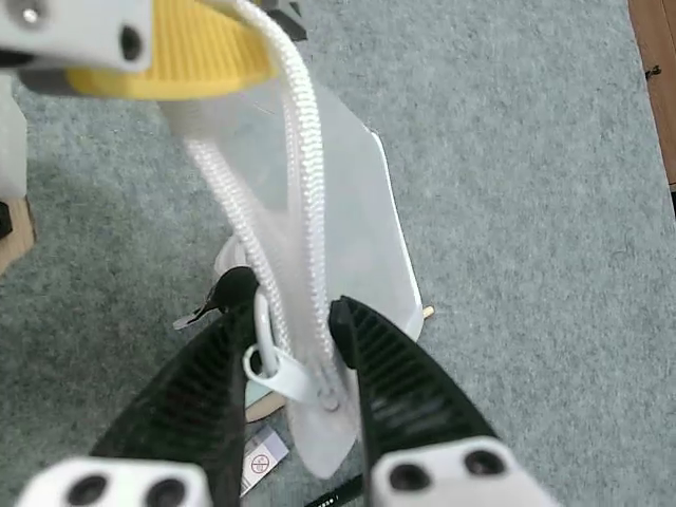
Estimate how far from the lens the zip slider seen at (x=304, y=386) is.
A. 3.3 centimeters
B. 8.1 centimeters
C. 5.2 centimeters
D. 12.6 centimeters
D.
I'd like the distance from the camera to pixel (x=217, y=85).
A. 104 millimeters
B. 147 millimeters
A.
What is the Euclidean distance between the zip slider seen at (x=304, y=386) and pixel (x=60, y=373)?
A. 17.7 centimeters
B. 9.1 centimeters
A.
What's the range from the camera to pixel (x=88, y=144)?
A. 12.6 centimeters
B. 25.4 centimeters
B.
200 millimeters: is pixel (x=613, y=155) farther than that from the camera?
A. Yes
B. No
A.
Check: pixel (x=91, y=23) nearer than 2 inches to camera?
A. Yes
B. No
B.
